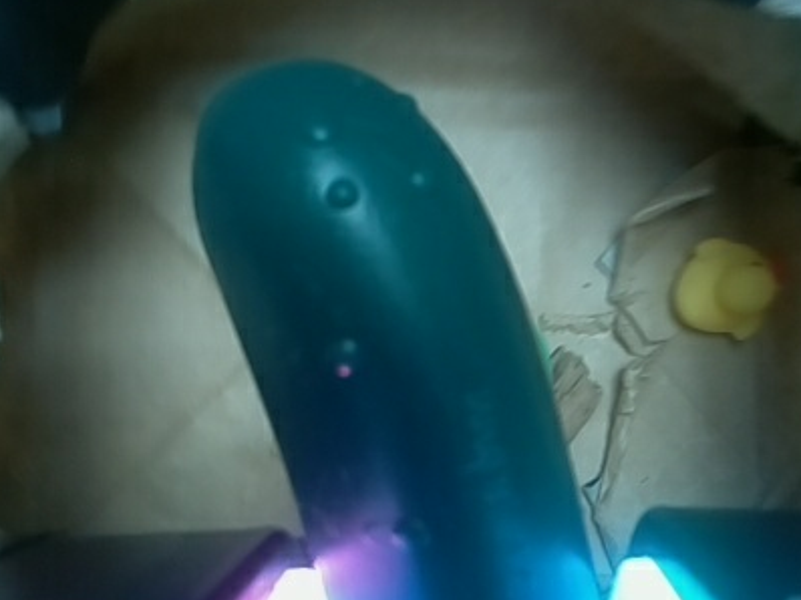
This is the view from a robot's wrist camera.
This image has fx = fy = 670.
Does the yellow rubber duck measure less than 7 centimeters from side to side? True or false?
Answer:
True.
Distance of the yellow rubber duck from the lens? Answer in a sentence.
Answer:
The camera depth at the yellow rubber duck is 21.9 centimeters.
